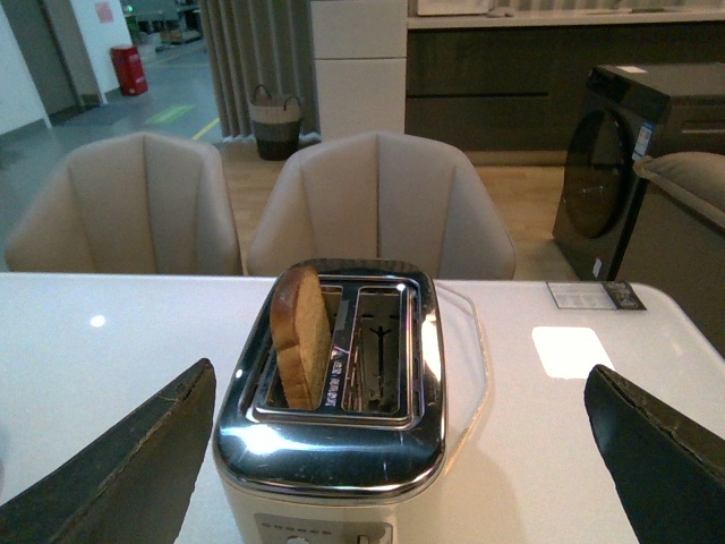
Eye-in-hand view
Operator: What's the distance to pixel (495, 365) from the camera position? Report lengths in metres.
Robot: 0.594 m
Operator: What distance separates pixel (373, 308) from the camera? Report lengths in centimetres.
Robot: 42.1 cm
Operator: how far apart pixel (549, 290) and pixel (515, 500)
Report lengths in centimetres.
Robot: 38.6 cm
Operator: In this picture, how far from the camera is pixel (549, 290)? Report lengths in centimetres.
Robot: 73.6 cm
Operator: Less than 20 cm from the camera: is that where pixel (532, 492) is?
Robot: No
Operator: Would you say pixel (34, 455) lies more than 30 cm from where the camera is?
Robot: Yes
